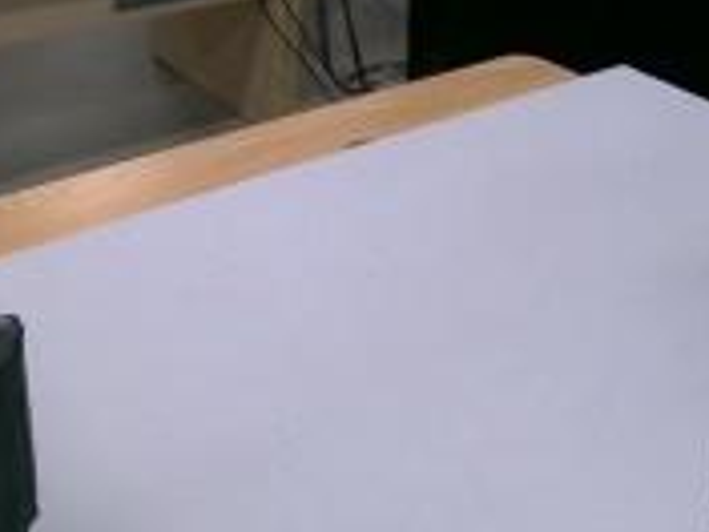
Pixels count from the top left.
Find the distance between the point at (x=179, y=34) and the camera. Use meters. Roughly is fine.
about 2.12 meters

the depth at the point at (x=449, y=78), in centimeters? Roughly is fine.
about 74 centimeters

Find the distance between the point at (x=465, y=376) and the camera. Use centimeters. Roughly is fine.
about 41 centimeters

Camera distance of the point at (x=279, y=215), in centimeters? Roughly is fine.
about 51 centimeters

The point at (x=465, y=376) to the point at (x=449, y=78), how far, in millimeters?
about 388 millimeters

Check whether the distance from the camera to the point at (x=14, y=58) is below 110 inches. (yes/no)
yes

